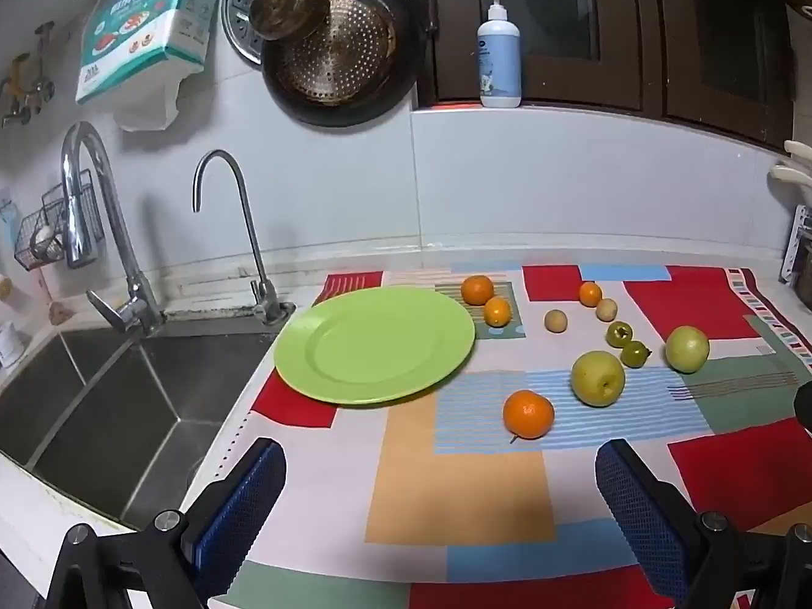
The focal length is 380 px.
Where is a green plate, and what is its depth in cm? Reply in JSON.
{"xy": [385, 342], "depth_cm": 41.4}
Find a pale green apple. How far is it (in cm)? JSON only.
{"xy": [596, 373], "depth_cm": 29.8}
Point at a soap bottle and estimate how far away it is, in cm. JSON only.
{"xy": [500, 88], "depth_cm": 43.1}
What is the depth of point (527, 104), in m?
0.478
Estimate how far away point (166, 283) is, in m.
0.582
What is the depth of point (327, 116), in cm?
42.8
